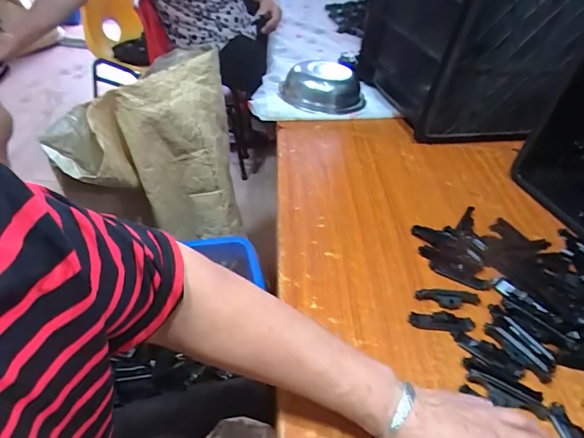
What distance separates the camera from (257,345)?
0.317m

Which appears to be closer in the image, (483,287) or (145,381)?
(483,287)

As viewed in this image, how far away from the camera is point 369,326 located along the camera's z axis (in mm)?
468

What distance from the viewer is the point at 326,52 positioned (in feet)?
3.507

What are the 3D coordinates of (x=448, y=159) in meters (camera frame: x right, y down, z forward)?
(0.295, -0.112, 0.754)

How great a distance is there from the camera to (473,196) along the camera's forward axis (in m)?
0.680

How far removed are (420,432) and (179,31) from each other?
120.4 centimetres

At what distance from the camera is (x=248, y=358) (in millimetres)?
319

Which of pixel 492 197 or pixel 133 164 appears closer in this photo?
pixel 492 197

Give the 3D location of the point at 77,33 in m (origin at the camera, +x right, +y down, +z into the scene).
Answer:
(-1.035, -0.894, 1.926)

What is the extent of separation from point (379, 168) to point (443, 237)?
0.604ft

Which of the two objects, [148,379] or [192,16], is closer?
[148,379]

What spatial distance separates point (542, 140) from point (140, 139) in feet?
2.328

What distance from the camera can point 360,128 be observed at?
0.805m

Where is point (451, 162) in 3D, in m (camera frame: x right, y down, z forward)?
(0.299, -0.105, 0.748)

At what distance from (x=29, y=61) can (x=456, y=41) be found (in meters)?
2.320

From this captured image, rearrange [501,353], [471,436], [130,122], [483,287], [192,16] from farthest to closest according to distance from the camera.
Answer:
[192,16] → [130,122] → [483,287] → [501,353] → [471,436]

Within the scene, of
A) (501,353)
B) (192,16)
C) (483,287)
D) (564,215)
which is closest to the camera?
(501,353)

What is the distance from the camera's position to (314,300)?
48.3cm

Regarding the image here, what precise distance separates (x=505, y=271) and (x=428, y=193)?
181 mm

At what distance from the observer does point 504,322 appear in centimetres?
48.0

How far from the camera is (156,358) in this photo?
69.6cm

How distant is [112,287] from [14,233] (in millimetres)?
72
